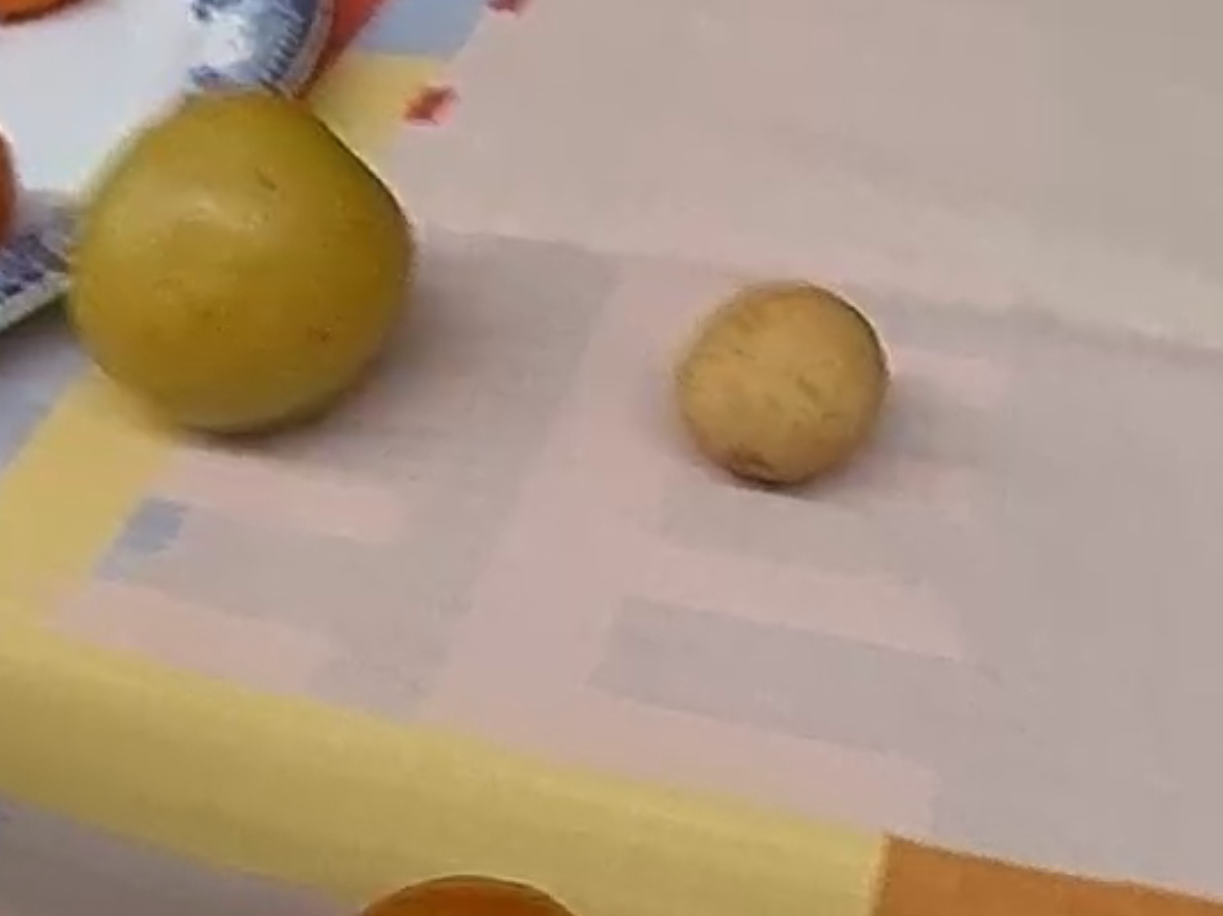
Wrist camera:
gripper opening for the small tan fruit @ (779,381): 1 inch
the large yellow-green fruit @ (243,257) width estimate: 2 inches
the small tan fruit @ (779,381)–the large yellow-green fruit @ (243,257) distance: 3 inches
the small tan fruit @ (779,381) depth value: 7 inches
